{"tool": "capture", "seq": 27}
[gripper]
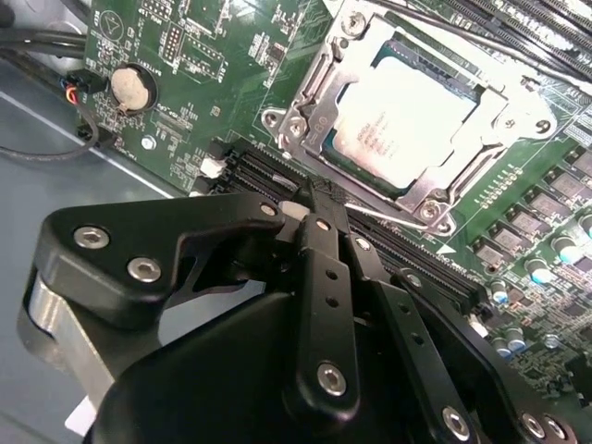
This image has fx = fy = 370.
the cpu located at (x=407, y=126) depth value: 14.5cm
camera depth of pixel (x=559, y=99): 13.3cm
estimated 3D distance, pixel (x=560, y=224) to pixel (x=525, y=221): 1.7cm
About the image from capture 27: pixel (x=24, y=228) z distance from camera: 14.6cm
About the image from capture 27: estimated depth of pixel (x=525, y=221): 15.2cm
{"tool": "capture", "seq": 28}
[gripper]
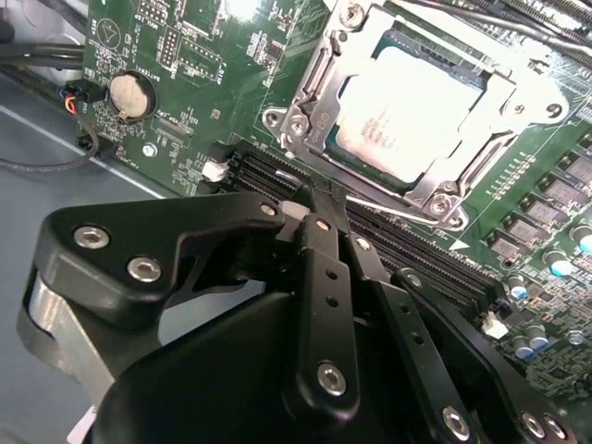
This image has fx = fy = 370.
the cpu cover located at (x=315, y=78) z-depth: 14.4cm
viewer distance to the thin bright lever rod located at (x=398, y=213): 16.7cm
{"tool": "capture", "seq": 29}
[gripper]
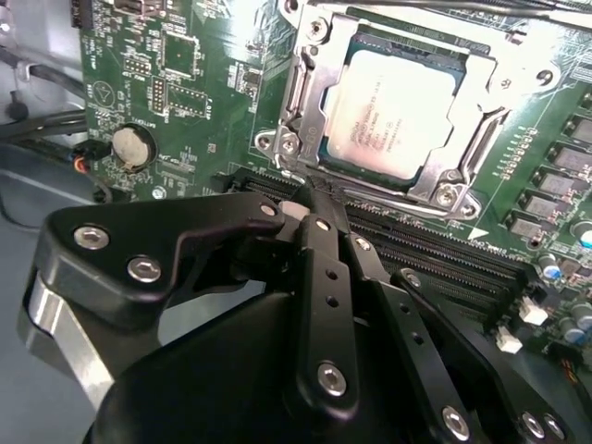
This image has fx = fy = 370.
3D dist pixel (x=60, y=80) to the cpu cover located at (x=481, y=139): 21.3cm
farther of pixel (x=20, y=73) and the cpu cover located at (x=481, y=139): Pixel (x=20, y=73)
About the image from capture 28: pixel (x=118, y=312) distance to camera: 6.6cm
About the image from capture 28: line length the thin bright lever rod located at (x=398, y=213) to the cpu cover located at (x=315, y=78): 6.9cm
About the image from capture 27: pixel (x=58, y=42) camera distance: 18.6cm
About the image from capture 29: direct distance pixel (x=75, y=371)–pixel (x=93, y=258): 2.1cm
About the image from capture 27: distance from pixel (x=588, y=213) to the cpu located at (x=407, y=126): 8.4cm
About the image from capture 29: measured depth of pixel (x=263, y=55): 14.9cm
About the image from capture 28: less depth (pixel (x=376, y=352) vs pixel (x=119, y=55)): Pixel (x=376, y=352)
